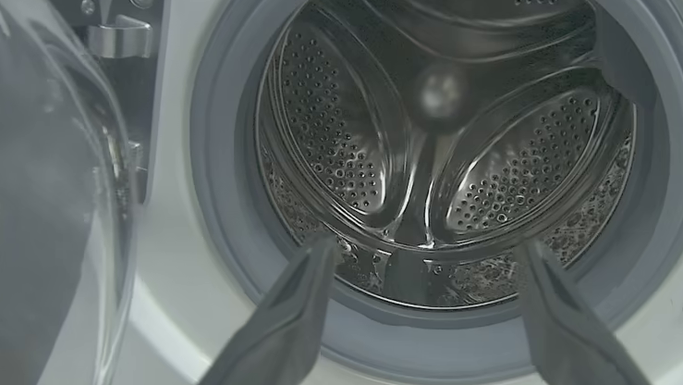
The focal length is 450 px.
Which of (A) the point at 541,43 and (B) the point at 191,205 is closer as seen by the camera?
(B) the point at 191,205

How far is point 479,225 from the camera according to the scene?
2.160 ft

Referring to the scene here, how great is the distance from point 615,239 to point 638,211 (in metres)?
0.029

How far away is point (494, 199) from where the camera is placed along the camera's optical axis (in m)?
0.642

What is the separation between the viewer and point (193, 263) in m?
0.338

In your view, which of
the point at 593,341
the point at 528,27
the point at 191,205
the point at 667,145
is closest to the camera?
the point at 593,341

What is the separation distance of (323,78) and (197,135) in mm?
338

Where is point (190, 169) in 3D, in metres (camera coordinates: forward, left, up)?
(0.306, 0.092, 0.014)

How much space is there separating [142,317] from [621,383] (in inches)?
13.68

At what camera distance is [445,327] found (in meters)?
0.373

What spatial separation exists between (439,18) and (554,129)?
0.209 m

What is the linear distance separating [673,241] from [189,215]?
1.043 ft

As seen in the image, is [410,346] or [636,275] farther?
[410,346]

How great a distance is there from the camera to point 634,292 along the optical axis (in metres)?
0.284

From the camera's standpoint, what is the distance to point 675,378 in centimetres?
30.0

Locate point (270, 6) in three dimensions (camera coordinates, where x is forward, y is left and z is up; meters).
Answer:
(0.252, 0.037, 0.098)

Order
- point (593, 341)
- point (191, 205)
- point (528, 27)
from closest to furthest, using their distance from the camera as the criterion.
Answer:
1. point (593, 341)
2. point (191, 205)
3. point (528, 27)

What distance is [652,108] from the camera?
0.813 feet

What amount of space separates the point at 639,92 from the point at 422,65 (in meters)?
0.369

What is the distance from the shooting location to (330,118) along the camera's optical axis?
2.085 ft

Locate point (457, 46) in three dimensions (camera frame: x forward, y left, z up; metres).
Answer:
(0.567, -0.145, 0.186)

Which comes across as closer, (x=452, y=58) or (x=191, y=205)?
(x=191, y=205)

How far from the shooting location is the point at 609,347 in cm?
7.0
